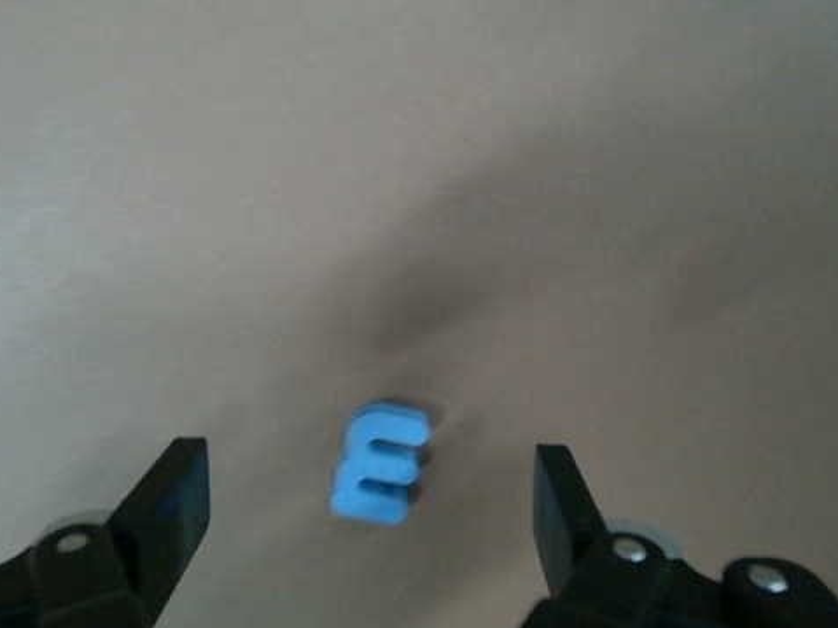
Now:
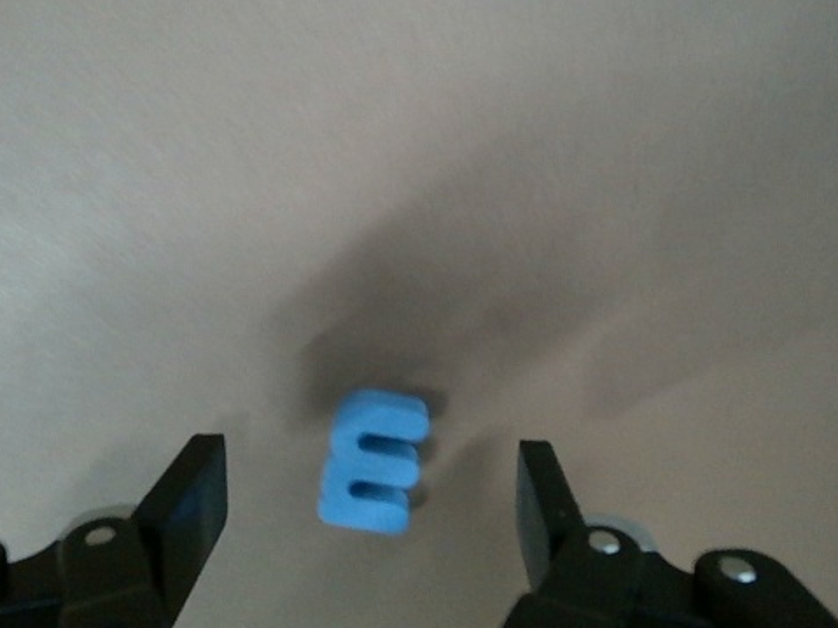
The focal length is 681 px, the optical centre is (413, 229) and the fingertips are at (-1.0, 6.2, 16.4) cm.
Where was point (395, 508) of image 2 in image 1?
[400, 503]
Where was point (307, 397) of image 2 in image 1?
[309, 402]
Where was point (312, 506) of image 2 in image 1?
[315, 499]
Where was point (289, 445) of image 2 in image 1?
[291, 443]
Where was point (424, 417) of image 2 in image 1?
[424, 424]
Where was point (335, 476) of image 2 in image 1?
[339, 473]
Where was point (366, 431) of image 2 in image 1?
[372, 435]
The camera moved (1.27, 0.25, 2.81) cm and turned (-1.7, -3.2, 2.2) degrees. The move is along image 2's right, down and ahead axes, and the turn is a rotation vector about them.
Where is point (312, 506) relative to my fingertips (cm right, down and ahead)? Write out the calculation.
Match in image 1: (315, 499)
Lens distortion: small
Without the rotation = (315, 499) rotated by (1.7, 3.2, -2.2) degrees = (364, 477)
Disparity in x = 364 - 312 = 52 px
Pixels from centre = 364 - 413 = -49 px
Depth = (focal length * move right - pixels from centre * move ahead) / disparity = (681 * 1.27 - (-49) * 2.81) / 52 = (864.87 - (-137.69)) / 52 = 1002.56 / 52 = 19.3 cm
Right of the camera = (x - centre x) * depth / focal length = (312 - 413) * 19.3 / 681 = -2.9 cm
Down from the camera = (y - centre y) * depth / focal length = (506 - 229) * 19.3 / 681 = 7.9 cm
From the fingertips = (right, down, depth) - fingertips = (-2.9, 7.9, 19.3) - (-1.0, 6.2, 16.4) = (-1.9, 1.7, 2.9) cm
Would the fingertips close on that exact spot? no
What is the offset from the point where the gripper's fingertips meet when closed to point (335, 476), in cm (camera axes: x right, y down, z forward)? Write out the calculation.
Match in image 1: (339, 473)
Lens distortion: small
Without the rotation = (339, 473) rotated by (1.7, 3.2, -2.2) degrees = (387, 451)
Disparity in x = 387 - 335 = 52 px
Pixels from centre = 387 - 413 = -26 px
Depth = (focal length * move right - pixels from centre * move ahead) / disparity = (681 * 1.27 - (-26) * 2.81) / 52 = (864.87 - (-73.06)) / 52 = 937.93 / 52 = 18.0 cm
Right of the camera = (x - centre x) * depth / focal length = (335 - 413) * 18.0 / 681 = -2.1 cm
Down from the camera = (y - centre y) * depth / focal length = (476 - 229) * 18.0 / 681 = 6.5 cm
From the fingertips = (right, down, depth) - fingertips = (-2.1, 6.5, 18.0) - (-1.0, 6.2, 16.4) = (-1.1, 0.3, 1.6) cm
Would the fingertips close on that exact spot? no
